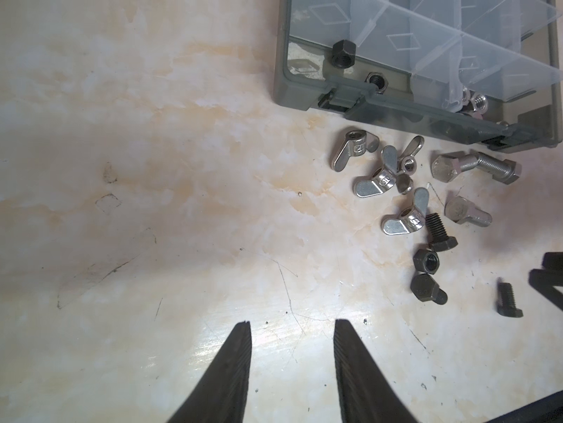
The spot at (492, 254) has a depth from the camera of 26 cm.
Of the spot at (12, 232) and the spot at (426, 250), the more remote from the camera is the spot at (426, 250).
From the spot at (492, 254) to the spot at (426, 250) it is 10 cm.
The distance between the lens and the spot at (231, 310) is 18 cm.
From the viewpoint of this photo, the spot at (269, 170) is 20 cm away.
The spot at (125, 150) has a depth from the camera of 17 cm.
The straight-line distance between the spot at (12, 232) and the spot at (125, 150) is 8 cm.
